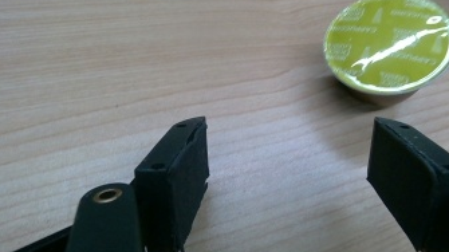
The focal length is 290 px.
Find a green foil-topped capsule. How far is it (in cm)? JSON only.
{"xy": [389, 42], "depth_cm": 12.4}
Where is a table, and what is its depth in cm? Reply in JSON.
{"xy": [111, 42], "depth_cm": 15.5}
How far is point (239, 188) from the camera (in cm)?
11.7
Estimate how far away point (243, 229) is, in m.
0.11
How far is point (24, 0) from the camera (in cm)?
16.7
